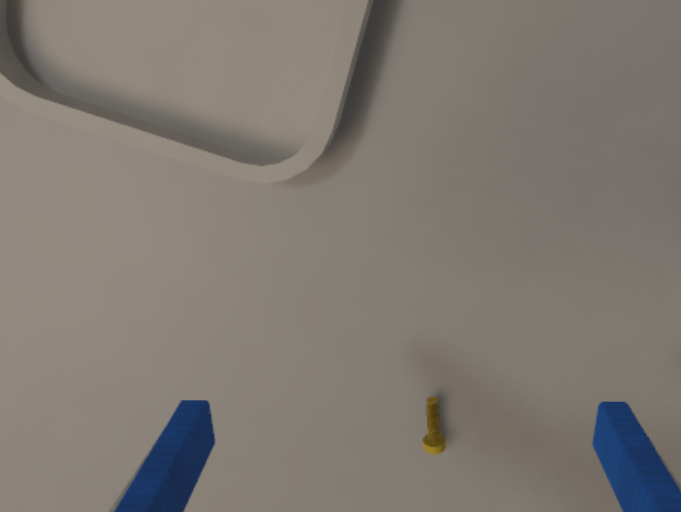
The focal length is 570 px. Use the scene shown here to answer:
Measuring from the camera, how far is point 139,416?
11.88 inches

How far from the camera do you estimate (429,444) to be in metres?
0.276

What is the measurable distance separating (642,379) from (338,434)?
15.2 cm

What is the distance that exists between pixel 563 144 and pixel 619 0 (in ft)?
0.183

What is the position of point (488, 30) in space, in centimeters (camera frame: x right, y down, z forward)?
(5.8, -8.7, 22.1)

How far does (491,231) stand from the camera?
0.247 m

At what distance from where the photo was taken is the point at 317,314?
0.887ft

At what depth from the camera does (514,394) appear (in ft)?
0.892

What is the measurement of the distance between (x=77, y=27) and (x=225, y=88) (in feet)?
0.198

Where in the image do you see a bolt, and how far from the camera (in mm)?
[434,434], 275 mm

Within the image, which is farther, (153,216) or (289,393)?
(289,393)

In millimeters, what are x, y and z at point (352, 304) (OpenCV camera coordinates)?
(6, 23, 267)

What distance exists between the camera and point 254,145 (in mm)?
245

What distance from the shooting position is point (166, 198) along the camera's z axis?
26.1 centimetres

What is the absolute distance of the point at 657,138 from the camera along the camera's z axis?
0.225 meters

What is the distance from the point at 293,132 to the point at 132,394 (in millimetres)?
159
